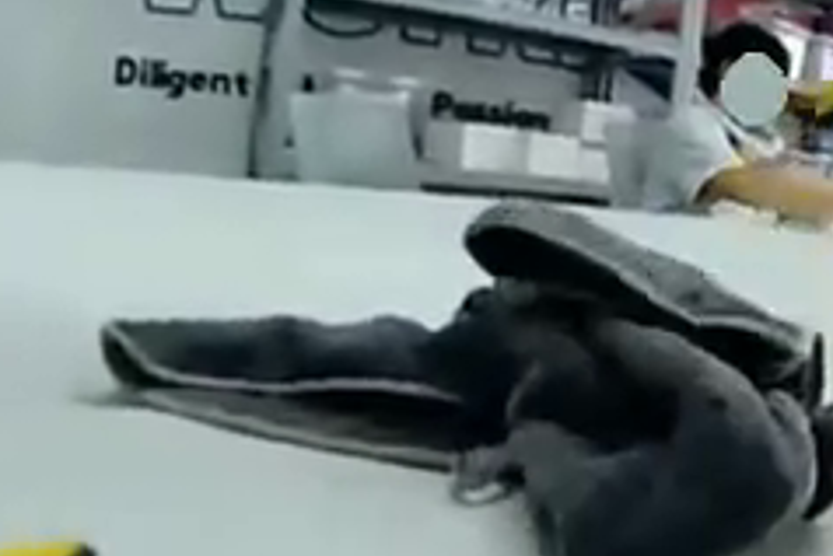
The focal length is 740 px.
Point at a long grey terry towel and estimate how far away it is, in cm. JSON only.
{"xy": [617, 393], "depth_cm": 28.1}
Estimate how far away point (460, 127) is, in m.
2.575
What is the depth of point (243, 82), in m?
2.630
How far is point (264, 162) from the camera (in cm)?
260.0
